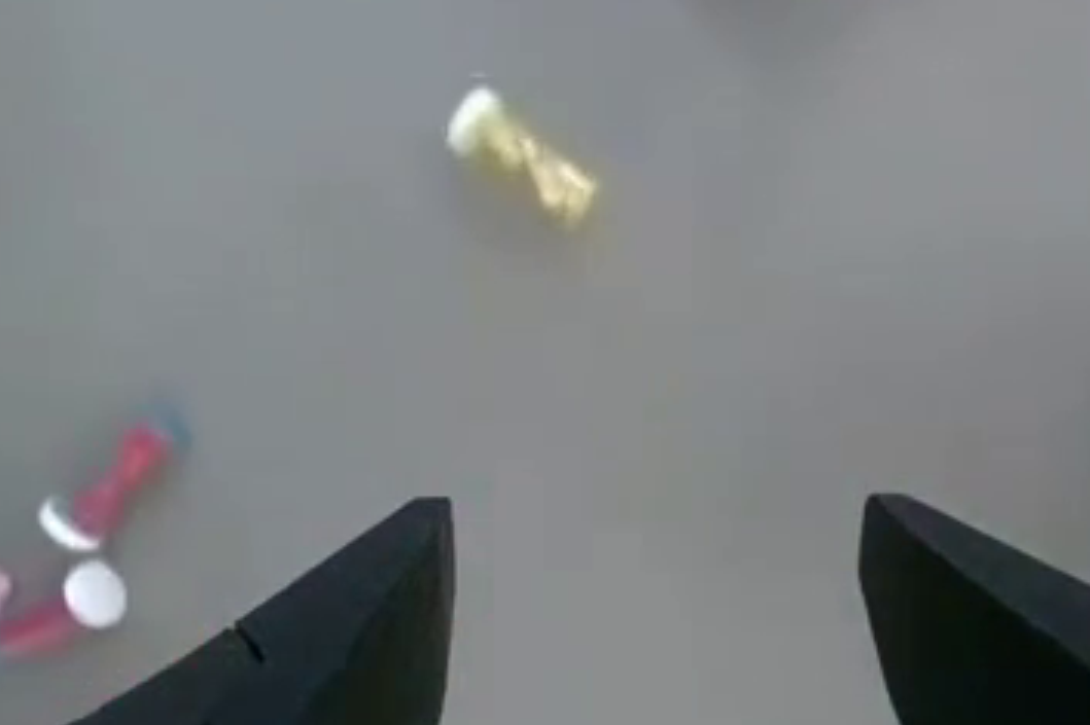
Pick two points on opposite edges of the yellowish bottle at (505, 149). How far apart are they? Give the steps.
Real size ≈ 6.5 cm
Endpoints: (458, 108), (584, 217)
Size in the image = √((584 − 458)² + (217 − 108)²) = 167 px
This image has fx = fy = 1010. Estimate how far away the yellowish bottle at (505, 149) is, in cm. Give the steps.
Depth = focal length × real size / size in the image = 1010 × 6.5 / 167 = 39.3 cm
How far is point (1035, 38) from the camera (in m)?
0.38
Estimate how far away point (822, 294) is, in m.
0.39
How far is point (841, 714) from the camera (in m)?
0.37
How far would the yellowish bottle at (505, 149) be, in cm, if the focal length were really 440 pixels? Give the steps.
Depth = focal length × real size / size in the image = 440 × 6.5 / 167 = 17.1 cm
